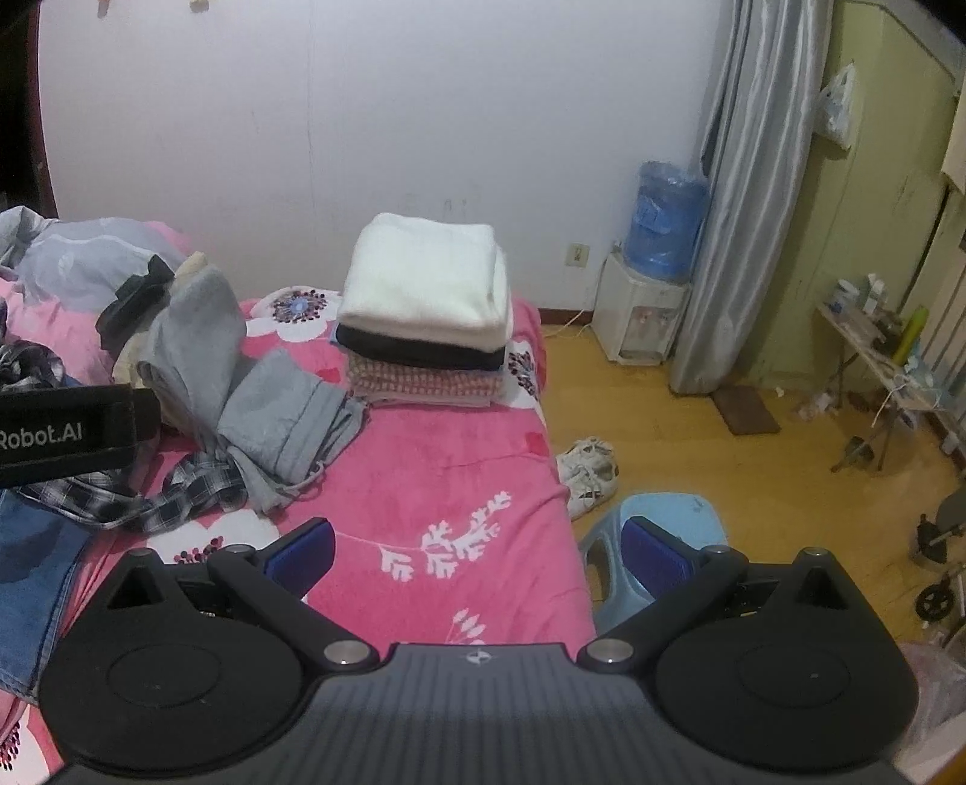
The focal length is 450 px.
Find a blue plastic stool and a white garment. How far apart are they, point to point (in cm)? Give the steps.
Blue plastic stool: at (686, 516), depth ≈ 85.8 cm
White garment: at (421, 279), depth ≈ 58.9 cm
Gap across the image ≈ 65.1 cm
Depth gap = 85.8 − 58.9 = 26.9 cm
Straight-line distance = √(gap across the image² + depth gap²) = √(65.1² + 26.9²) = 70.4 cm
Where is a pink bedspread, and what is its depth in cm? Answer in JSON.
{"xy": [444, 505], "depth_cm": 56.2}
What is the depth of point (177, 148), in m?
1.121
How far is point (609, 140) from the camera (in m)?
1.289
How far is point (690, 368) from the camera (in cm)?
151.2
